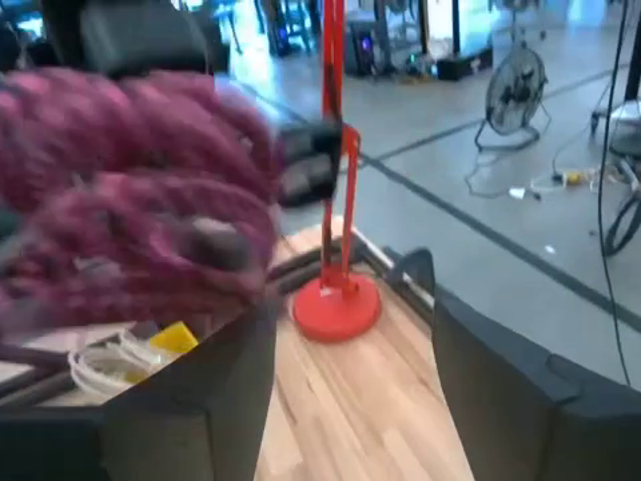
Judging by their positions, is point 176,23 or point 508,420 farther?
point 176,23

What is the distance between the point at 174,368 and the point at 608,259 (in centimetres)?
222.8

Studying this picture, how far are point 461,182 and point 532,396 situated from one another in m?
2.772

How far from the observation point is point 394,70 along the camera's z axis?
16.315 ft

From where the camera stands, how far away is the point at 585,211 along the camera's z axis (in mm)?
2196

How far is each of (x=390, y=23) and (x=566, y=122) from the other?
2719 mm

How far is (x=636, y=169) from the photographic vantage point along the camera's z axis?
231.1cm

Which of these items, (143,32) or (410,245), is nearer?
(143,32)

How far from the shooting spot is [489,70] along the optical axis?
4.347 metres

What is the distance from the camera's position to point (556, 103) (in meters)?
3.370

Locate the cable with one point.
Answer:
(122, 213)

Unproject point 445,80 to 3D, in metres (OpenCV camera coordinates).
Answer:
(1.254, -1.603, 4.361)

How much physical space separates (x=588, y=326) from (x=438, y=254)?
2.367 ft

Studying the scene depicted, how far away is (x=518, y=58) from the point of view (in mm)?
2770

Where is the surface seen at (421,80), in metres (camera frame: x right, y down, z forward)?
(1.052, -1.665, 4.531)

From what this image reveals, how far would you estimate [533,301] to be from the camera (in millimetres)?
1780

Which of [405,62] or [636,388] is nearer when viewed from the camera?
[636,388]

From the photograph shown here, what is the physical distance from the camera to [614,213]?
7.000ft
